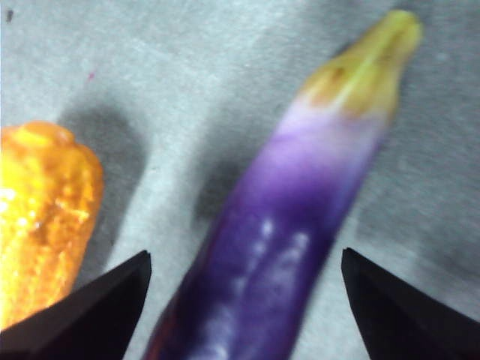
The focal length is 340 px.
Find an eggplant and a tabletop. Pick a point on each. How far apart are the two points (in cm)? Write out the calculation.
Eggplant: at (277, 247), depth ≈ 10.2 cm
Tabletop: at (187, 82), depth ≈ 13.5 cm
Gap in the image plane ≈ 6.8 cm
Depth gap = 13.5 - 10.2 = 3.3 cm
Distance = √(gap in the image plane² + depth gap²) = √(6.8² + 3.3²) = 7.6 cm
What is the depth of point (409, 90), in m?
0.12
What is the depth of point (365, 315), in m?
0.10
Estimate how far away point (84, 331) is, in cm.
8.2
